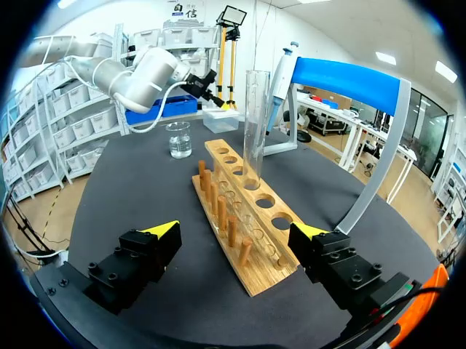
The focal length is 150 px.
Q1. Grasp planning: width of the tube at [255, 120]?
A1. Approx. 1.9 cm

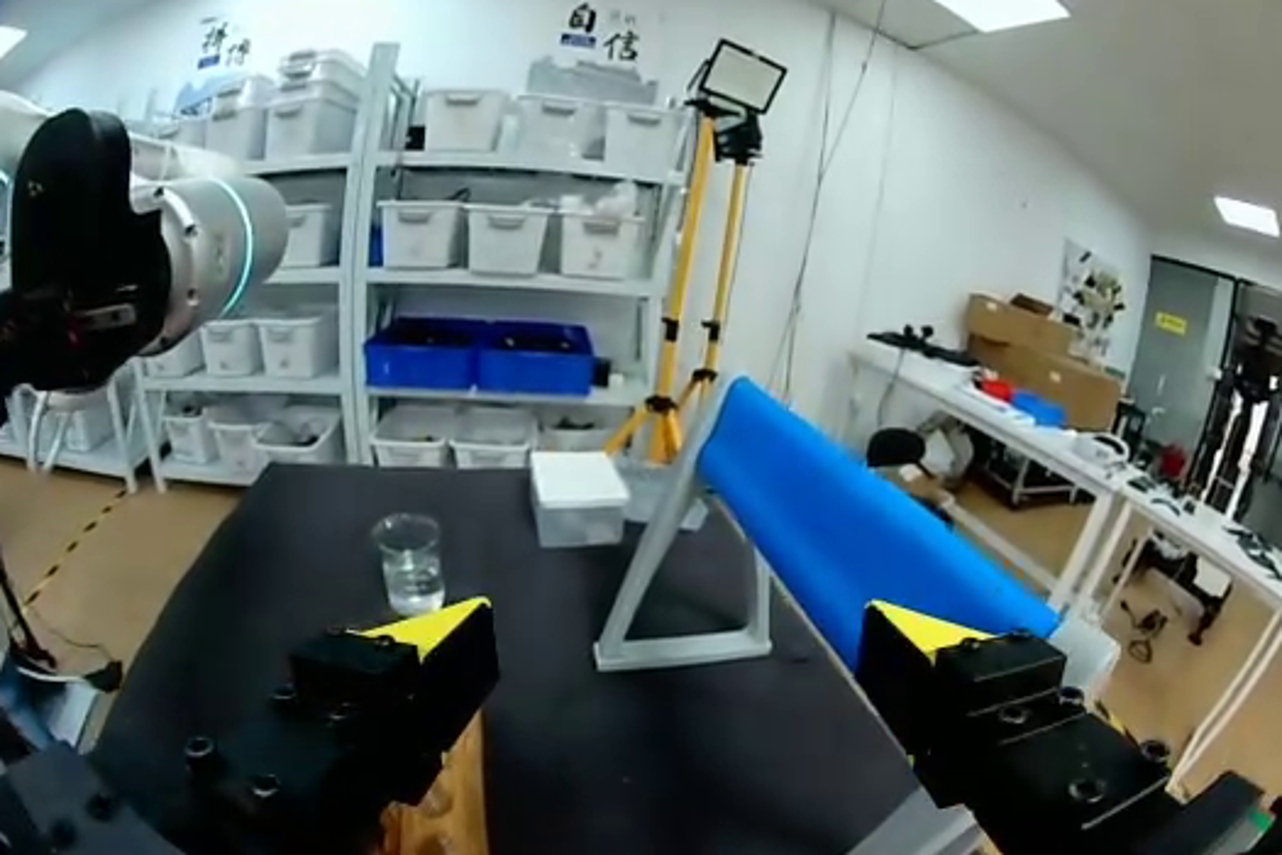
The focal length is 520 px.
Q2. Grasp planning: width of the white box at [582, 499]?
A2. Approx. 10.9 cm

